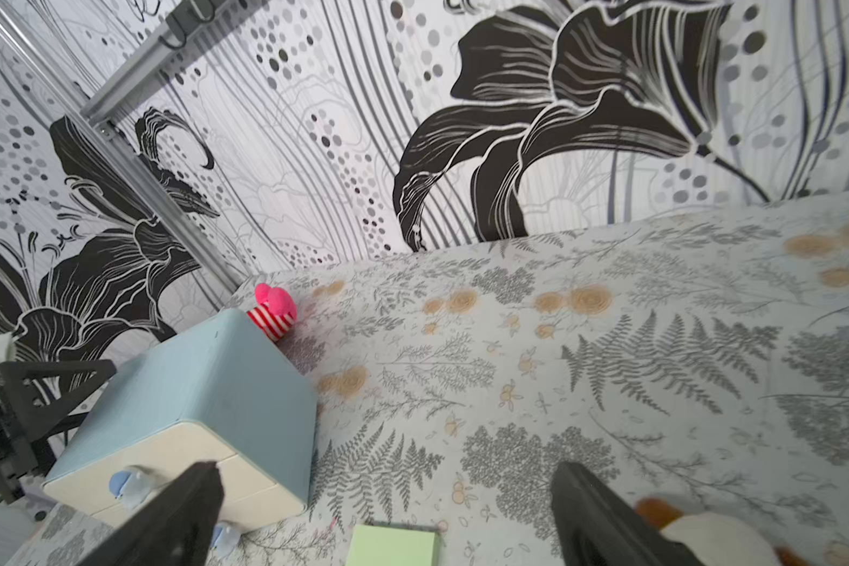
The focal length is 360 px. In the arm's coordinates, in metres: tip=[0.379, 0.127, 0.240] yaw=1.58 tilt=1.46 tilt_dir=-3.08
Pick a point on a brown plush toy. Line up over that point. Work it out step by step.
Brown plush toy: at (713, 546)
Going straight down, the gripper lands: below the picture
Offset right in the picture ≈ 0.101 m
Offset up in the picture ≈ 0.037 m
Picture right, in the arm's axes = (cos(yaw), sin(yaw)) = (cos(1.58), sin(1.58)) = (-0.009, 1.000)
Picture up, in the arm's axes = (-sin(yaw), cos(yaw)) = (-1.000, -0.009)
Move = offset right × picture right + offset up × picture up = 0.101 × (-0.009, 1.000) + 0.037 × (-1.000, -0.009) = (-0.038, 0.101) m
Goal = tip + move = (0.379, 0.127) + (-0.038, 0.101) = (0.341, 0.228) m
Length of the move = √((-0.038)² + 0.101²) = 0.108 m
Lined up to begin with (within 0.02 m)? 0.108 ≥ 0.02, so no
